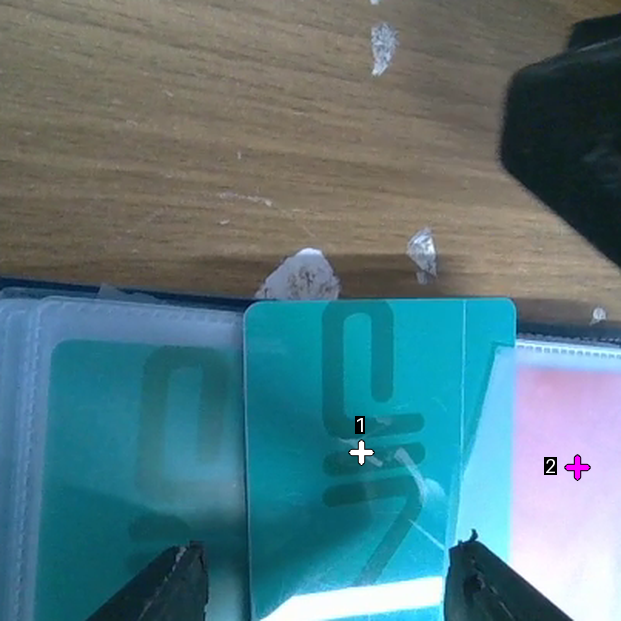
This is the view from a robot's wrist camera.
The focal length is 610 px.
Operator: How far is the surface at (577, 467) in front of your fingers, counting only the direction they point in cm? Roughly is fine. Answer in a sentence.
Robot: I'd say 3 cm.
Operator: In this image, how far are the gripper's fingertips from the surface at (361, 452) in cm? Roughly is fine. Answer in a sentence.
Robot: The gap is 2 cm.
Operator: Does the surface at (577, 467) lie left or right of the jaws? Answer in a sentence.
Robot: I'd say right.
